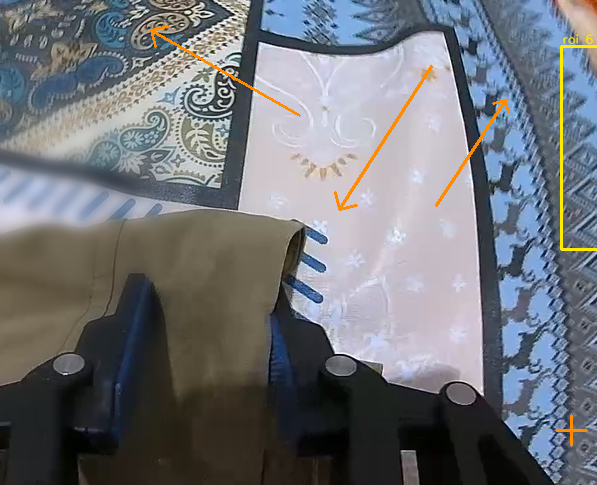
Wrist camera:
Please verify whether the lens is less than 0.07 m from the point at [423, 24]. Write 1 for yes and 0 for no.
0
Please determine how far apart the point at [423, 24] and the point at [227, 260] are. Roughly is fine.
0.15 m
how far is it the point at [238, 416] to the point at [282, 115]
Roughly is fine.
0.11 m
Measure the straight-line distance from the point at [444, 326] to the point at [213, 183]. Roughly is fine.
0.10 m
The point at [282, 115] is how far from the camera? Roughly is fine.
0.16 m
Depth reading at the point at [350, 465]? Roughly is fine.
0.06 m
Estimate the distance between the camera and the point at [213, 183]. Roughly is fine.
0.15 m
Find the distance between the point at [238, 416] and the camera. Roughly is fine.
0.10 m
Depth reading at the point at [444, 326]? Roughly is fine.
0.13 m
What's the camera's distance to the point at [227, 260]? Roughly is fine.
0.11 m
